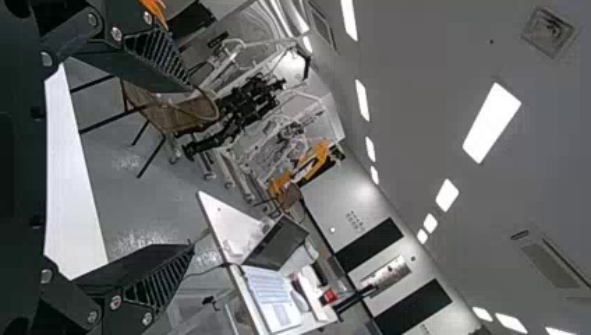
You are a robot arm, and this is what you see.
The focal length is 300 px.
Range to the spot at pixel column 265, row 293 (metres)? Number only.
1.075
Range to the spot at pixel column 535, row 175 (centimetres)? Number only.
275.9
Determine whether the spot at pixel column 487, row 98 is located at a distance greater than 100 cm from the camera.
Yes.
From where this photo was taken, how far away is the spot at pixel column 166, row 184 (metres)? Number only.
2.579
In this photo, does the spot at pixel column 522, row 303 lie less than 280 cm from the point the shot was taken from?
No.
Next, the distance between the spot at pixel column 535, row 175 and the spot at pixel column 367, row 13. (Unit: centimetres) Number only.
266.1
